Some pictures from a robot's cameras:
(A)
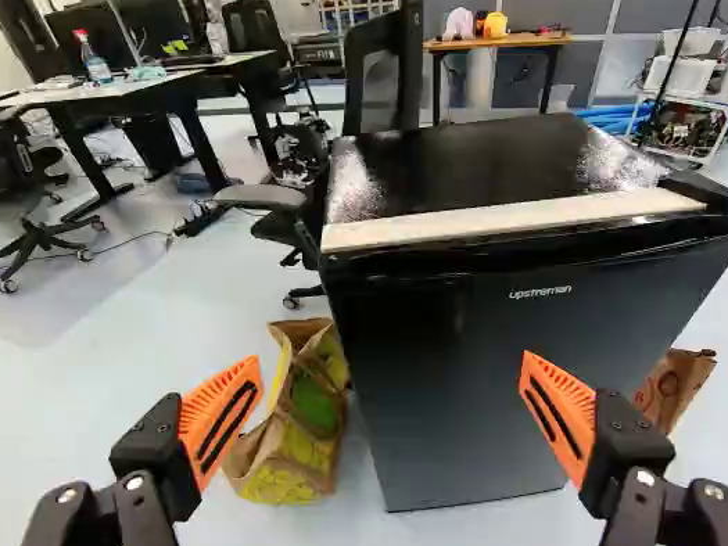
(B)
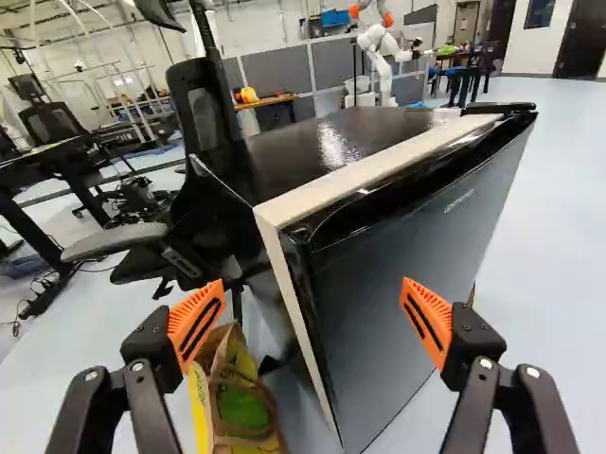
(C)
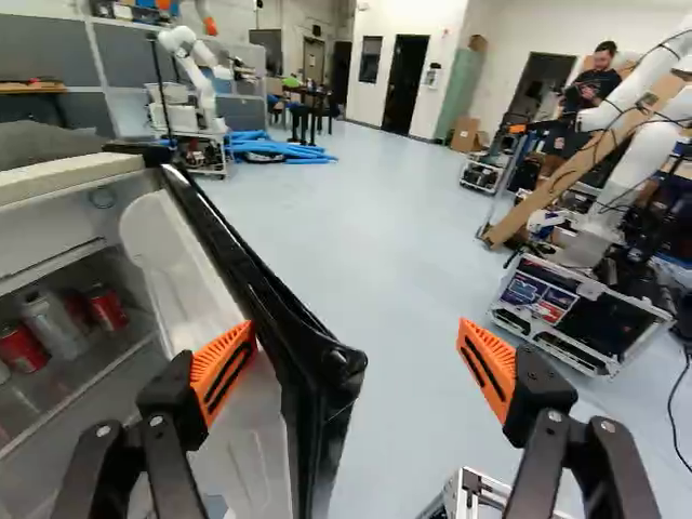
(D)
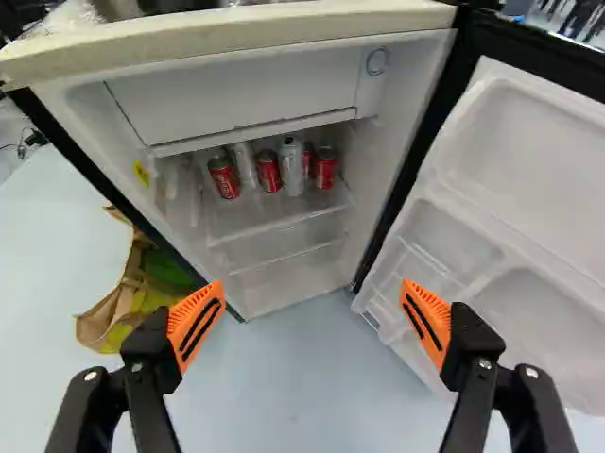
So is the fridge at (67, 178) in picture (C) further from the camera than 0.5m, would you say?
No.
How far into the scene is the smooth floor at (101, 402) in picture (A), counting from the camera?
~1.18m.
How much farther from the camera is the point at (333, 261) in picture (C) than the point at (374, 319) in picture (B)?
1.34m.
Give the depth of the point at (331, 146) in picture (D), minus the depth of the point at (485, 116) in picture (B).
0.23m.
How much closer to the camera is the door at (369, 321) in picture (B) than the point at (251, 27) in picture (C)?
6.25m.
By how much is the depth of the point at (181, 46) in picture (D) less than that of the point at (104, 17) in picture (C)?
1.85m.
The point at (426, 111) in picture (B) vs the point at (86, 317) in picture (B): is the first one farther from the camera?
No.
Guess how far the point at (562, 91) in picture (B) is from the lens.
~4.08m.
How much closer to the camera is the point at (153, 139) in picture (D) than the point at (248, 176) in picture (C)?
2.40m.
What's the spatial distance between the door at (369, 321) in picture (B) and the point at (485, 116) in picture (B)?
~0.36m.
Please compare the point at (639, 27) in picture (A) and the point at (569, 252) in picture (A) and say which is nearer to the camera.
The point at (569, 252) in picture (A).
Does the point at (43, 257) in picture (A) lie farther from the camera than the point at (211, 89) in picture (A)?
Yes.
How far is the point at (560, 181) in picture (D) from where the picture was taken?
~0.23m.
